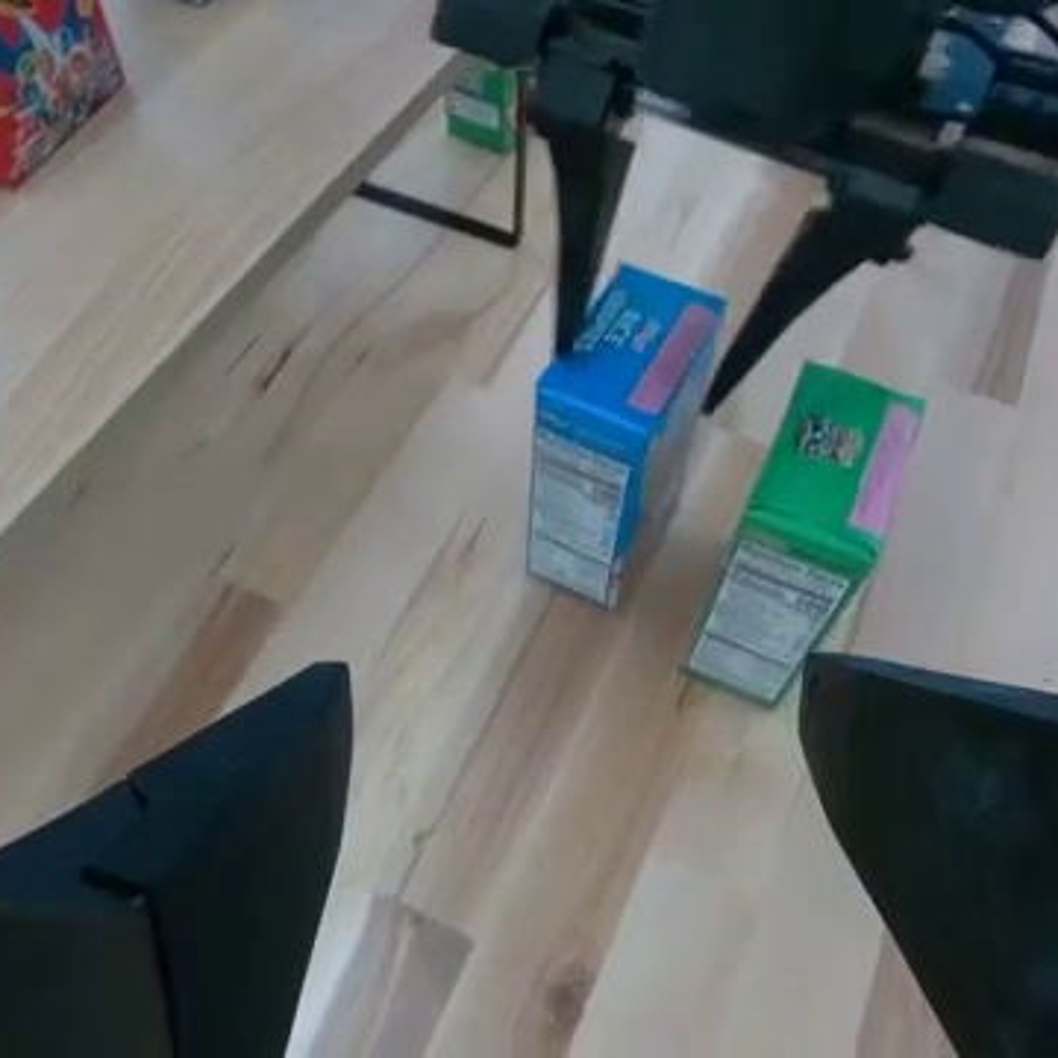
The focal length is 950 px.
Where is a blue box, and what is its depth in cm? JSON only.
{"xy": [612, 442], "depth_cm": 31.1}
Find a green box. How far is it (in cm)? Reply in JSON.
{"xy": [803, 530], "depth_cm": 29.0}
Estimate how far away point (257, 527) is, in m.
0.432
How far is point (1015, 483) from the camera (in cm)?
45.1
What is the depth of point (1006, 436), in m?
0.465
